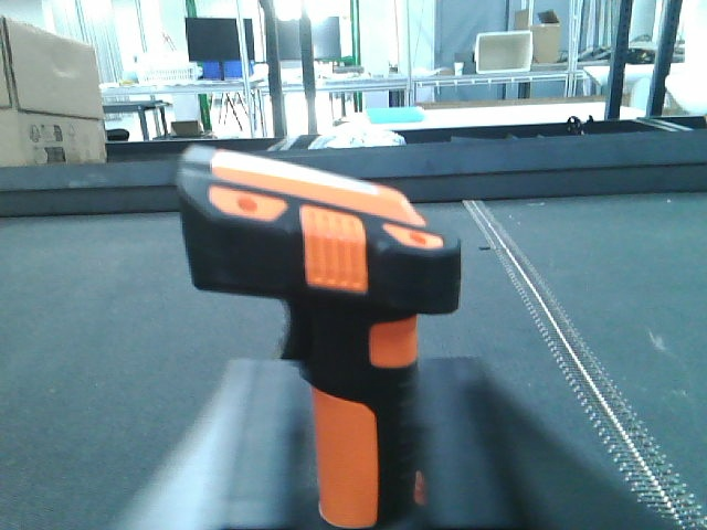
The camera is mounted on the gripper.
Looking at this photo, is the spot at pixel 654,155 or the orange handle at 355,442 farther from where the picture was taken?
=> the spot at pixel 654,155
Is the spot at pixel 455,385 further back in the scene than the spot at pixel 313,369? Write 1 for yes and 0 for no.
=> 0
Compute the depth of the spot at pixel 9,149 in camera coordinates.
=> 85.1 centimetres
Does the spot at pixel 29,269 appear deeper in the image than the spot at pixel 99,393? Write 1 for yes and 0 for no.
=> 1
